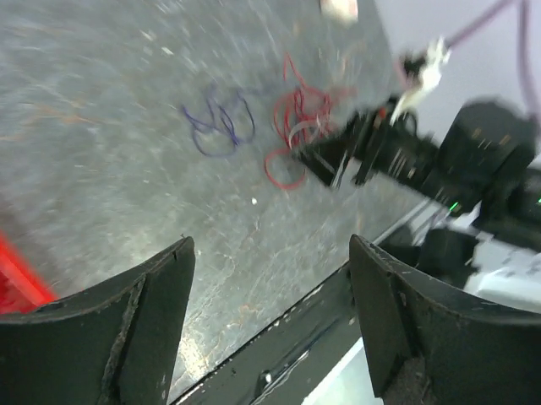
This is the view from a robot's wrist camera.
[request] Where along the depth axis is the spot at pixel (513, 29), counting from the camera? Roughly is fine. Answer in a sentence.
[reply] The spot at pixel (513, 29) sits 23 inches from the camera.
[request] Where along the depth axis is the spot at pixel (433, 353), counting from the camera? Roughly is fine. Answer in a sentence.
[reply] The spot at pixel (433, 353) sits 3 inches from the camera.
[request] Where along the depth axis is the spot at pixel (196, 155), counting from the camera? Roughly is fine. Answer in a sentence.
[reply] The spot at pixel (196, 155) sits 15 inches from the camera.
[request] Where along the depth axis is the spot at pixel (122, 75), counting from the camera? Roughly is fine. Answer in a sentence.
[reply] The spot at pixel (122, 75) sits 13 inches from the camera.
